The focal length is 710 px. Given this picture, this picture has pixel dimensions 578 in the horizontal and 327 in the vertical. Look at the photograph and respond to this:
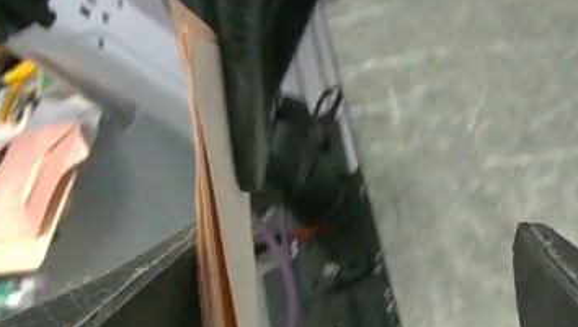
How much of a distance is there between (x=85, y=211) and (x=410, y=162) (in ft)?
1.443

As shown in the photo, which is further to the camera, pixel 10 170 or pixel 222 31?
pixel 10 170

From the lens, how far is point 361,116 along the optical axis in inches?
29.74

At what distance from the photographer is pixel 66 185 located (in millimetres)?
882

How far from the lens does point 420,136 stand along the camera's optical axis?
0.701 m

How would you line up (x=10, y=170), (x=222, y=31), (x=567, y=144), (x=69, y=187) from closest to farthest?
(x=222, y=31) < (x=567, y=144) < (x=69, y=187) < (x=10, y=170)

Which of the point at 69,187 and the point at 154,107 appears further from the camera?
the point at 69,187

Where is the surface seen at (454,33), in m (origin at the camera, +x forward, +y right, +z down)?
(0.739, 0.177, -0.139)

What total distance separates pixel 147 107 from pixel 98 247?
0.368 m

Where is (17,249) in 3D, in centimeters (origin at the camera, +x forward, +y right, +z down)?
(89.1, -31.5, 10.0)

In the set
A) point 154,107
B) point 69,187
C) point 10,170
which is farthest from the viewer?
point 10,170

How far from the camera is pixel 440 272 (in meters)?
0.619

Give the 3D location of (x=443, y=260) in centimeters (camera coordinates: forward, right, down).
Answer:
(62.4, 13.9, 8.7)

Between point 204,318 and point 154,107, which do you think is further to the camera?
point 154,107

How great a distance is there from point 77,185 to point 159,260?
869 mm

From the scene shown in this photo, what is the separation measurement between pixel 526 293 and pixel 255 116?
8.3 cm

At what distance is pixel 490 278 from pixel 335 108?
10.50 inches

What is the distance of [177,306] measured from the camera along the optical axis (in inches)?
4.95

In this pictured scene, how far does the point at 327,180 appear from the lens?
0.685 meters

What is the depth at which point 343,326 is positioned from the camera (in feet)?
2.119

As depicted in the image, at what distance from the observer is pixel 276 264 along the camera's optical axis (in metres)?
0.717

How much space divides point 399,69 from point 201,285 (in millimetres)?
645

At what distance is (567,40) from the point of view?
25.83 inches
